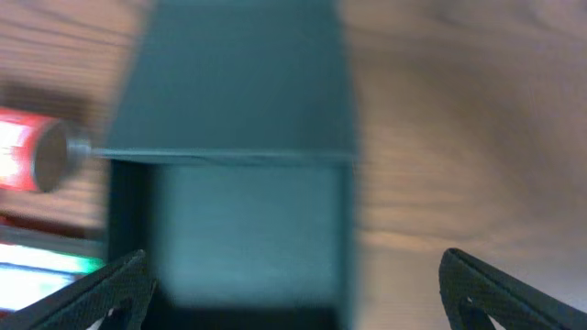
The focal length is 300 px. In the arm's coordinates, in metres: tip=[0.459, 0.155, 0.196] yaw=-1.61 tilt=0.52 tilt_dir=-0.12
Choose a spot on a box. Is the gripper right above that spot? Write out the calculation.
Box: pixel (231, 150)
Spot straight below the gripper: (282, 215)
Gap right in the picture ~ -0.040 m
Gap up in the picture ~ 0.055 m
Picture right, in the arm's axes = (cos(yaw), sin(yaw)) = (cos(-1.61), sin(-1.61)) = (-0.039, -0.999)
Picture up, in the arm's axes = (-sin(yaw), cos(yaw)) = (0.999, -0.039)
Move = gap right * picture right + gap up * picture up = -0.040 * (-0.039, -0.999) + 0.055 * (0.999, -0.039) = (0.057, 0.038) m
New position = tip + move = (0.459, 0.155) + (0.057, 0.038) = (0.516, 0.193) m
Distance to move = sqrt(0.057**2 + 0.038**2) = 0.069 m
Lined up (within 0.02 m)? 0.069 >= 0.02, so no
